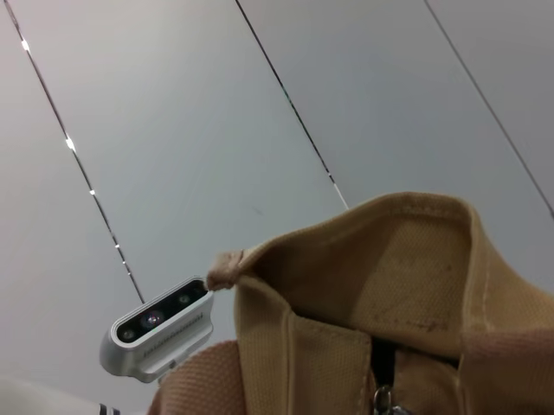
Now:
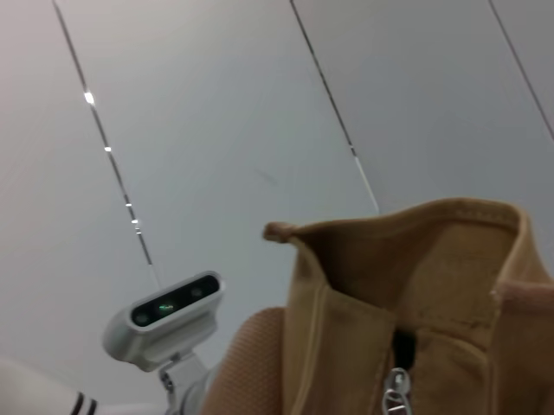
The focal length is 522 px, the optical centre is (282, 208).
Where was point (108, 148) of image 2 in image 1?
[92, 191]
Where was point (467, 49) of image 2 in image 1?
[427, 75]
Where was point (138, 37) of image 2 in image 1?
[116, 83]
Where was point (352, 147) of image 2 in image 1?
[330, 174]
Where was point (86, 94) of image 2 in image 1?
[67, 140]
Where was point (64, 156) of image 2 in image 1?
[50, 202]
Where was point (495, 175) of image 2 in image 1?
[465, 189]
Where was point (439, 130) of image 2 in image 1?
[409, 152]
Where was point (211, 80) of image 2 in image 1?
[189, 119]
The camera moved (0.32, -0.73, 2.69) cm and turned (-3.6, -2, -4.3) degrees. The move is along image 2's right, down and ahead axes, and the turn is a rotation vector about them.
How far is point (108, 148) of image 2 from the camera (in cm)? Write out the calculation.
Same point in image 1: (92, 191)
Lens distortion: small
Without the rotation = (92, 191) rotated by (3.6, 2, 4.3) degrees = (115, 145)
Disparity in x = 115 - 108 = 7 px, too small to triangulate
Estimated depth ≈ 83.7 cm
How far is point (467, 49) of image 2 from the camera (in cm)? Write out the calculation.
Same point in image 1: (427, 75)
Lens distortion: small
Without the rotation = (427, 75) rotated by (3.6, 2, 4.3) degrees = (461, 50)
Disparity in x = 461 - 467 = -6 px, too small to triangulate
Estimated depth ≈ 66.6 cm
